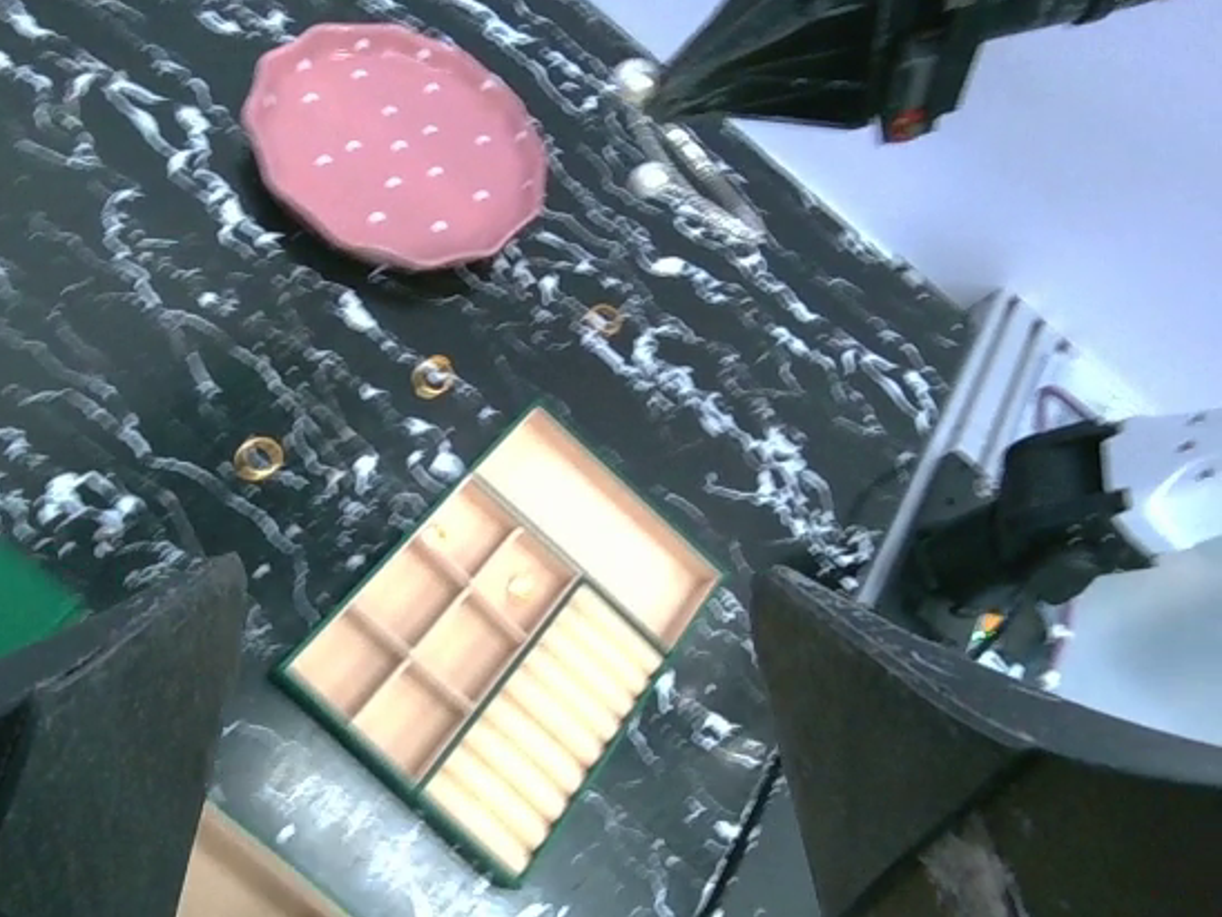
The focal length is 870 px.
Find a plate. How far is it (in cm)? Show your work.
Location: (393, 143)
Edges: (272, 50), (512, 238)
Span in pixels = √((512 - 272)² + (238 - 50)²) = 305 px
True span ≈ 19.5 cm
Distance from the camera = focal length · true span / span in pixels = 870 · 19.5 / 305 = 55.6 cm
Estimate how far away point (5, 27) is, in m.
0.52
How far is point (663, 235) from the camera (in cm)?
64.3
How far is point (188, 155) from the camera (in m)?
0.53
